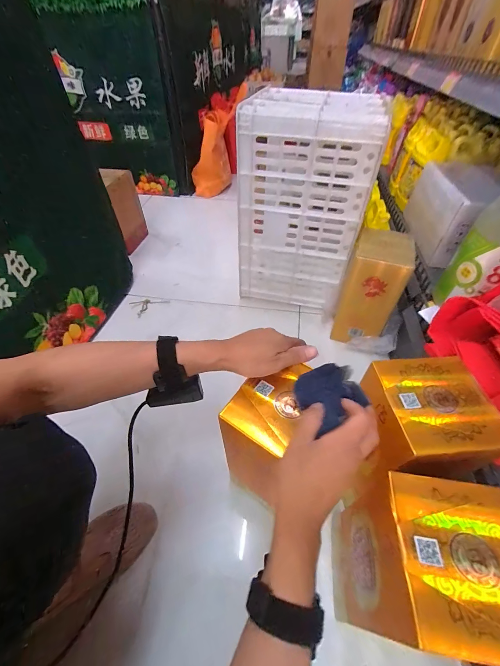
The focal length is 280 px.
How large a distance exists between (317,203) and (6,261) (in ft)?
2.189

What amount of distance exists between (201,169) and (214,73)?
0.695m

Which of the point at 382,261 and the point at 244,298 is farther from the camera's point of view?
the point at 244,298

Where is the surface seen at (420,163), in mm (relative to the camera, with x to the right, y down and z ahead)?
(554, -553, 915)

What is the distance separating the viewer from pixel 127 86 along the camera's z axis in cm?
128.2

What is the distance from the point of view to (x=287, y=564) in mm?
231

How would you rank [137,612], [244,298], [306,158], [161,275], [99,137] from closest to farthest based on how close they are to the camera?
[137,612], [306,158], [244,298], [161,275], [99,137]

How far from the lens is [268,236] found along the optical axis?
30.62 inches

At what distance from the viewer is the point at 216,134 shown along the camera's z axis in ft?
4.710

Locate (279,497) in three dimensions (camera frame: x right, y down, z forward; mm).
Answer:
(29, 160, 274)

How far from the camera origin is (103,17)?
3.724ft

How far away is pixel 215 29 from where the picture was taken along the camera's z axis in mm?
1649

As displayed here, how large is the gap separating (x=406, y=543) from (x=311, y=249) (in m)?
0.666

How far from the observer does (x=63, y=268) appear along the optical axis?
28.15 inches

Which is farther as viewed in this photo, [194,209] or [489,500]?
[194,209]

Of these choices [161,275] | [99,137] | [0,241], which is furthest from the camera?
[99,137]

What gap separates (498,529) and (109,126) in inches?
75.42

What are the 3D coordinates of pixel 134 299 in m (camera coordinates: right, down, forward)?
(-0.386, -0.111, 0.938)

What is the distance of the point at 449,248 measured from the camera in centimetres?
72.2

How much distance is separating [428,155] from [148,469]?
1.180 meters

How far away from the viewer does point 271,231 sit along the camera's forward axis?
0.767 meters

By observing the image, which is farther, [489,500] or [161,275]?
[161,275]

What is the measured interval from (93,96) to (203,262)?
3.353 feet
